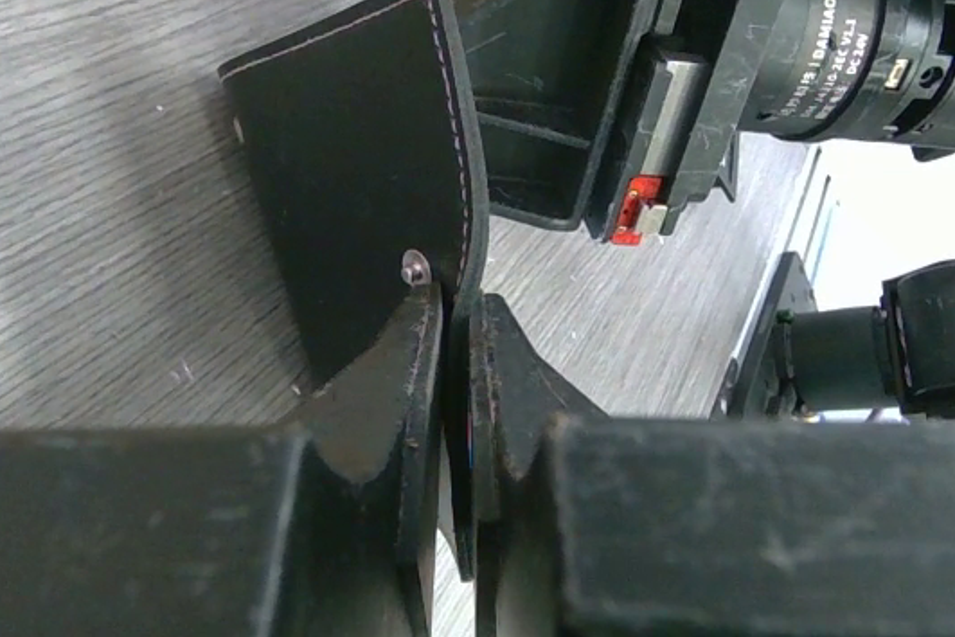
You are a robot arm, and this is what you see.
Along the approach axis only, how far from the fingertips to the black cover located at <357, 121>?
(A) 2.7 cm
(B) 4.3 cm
(A) 2.7 cm
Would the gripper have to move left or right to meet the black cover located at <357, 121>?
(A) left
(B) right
(A) left
